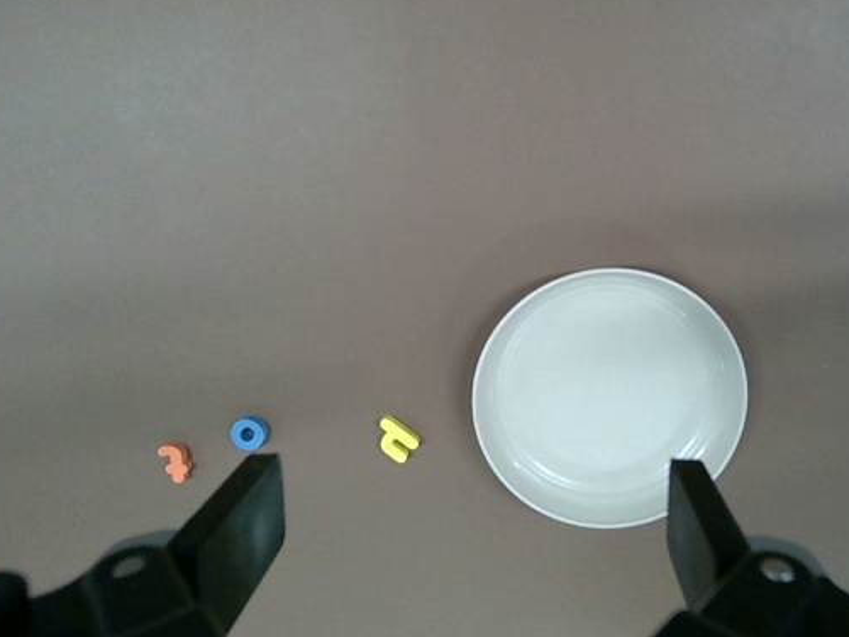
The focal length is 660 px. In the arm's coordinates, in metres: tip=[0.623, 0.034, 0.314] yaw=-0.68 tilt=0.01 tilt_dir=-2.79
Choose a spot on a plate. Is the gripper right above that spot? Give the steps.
Plate: pixel (612, 375)
Where the gripper would land: (508, 261)
Error right in the picture ~ 0.076 m
Error up in the picture ~ -0.086 m
Picture right, in the arm's axes = (cos(yaw), sin(yaw)) = (cos(-0.68), sin(-0.68)) = (0.778, -0.629)
Picture up, in the arm's axes = (-sin(yaw), cos(yaw)) = (0.629, 0.778)
Move = error right * picture right + error up * picture up = 0.076 * (0.778, -0.629) + (-0.086) * (0.629, 0.778) = (0.005, -0.115) m
Goal = tip + move = (0.623, 0.034) + (0.005, -0.115) = (0.628, -0.081) m
Length of the move = sqrt(0.005**2 + (-0.115)**2) = 0.115 m
Lined up (within 0.02 m)? 0.115 >= 0.02, so no
